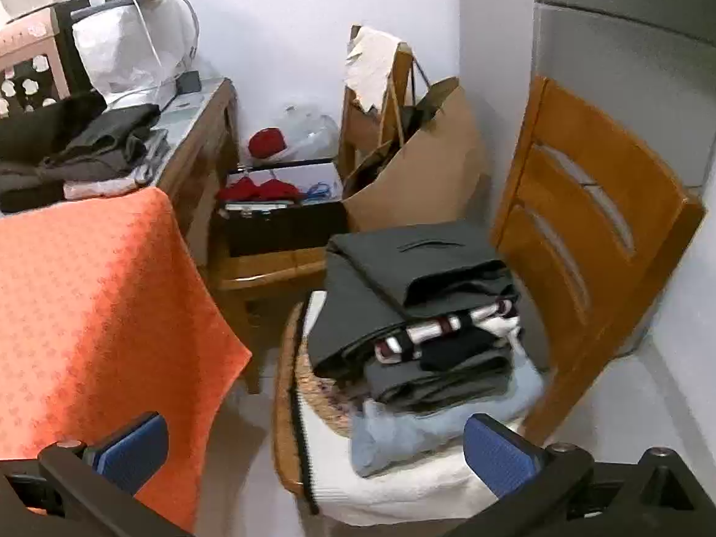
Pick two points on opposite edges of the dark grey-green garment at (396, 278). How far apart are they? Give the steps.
Real size ≈ 30.2 cm
Endpoints: (313, 324), (485, 231)
Size in the image = sqrt((485 - 313)^2 + (324 - 231)^2) = 196 px
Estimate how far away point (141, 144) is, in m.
0.661
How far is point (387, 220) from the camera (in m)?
0.869
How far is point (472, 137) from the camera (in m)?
0.951
